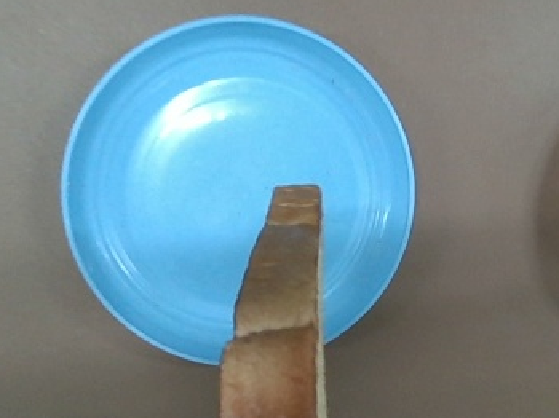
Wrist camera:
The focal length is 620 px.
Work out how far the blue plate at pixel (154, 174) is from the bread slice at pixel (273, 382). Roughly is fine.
267 mm
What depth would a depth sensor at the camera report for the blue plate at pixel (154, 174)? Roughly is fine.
366 mm
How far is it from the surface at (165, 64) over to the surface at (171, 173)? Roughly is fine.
61 mm
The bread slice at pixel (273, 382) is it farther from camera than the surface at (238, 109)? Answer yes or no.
no
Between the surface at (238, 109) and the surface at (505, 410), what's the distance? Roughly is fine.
284 mm
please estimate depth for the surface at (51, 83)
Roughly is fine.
361 mm
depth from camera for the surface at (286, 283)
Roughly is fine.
140 mm
